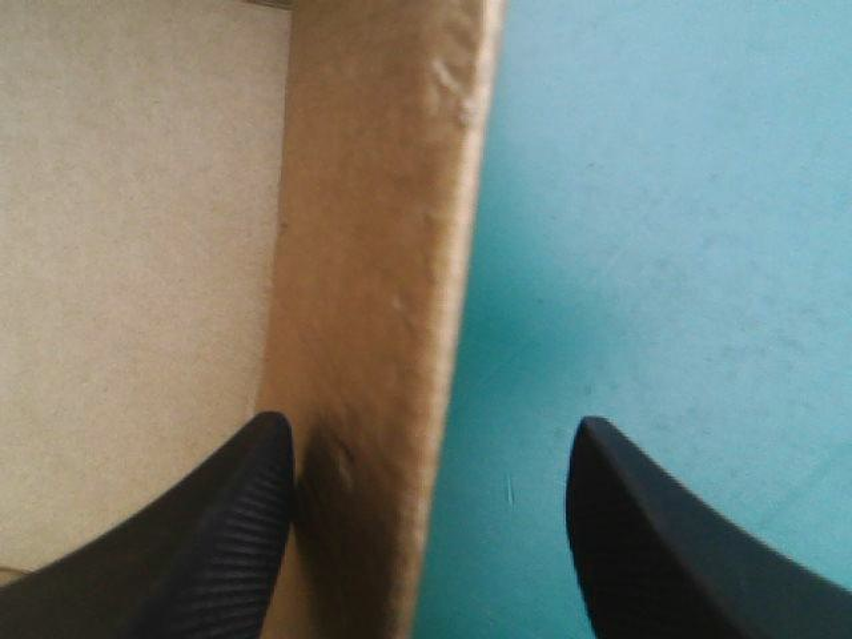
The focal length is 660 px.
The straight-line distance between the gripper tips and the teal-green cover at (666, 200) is ten centimetres.
